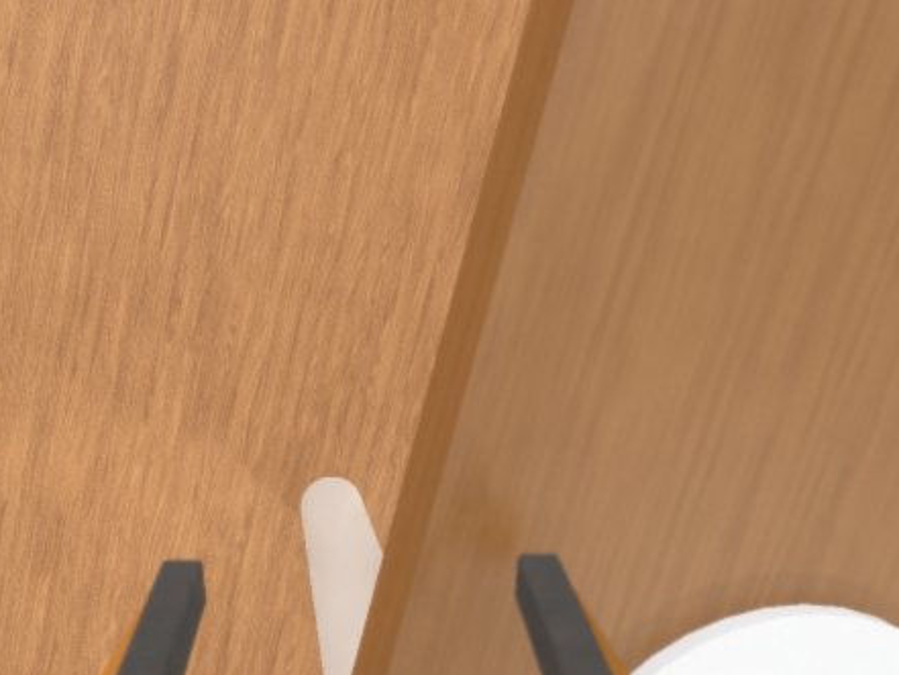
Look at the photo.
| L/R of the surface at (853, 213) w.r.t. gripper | Right |
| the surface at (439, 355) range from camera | 15cm |
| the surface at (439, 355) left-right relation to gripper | Right |
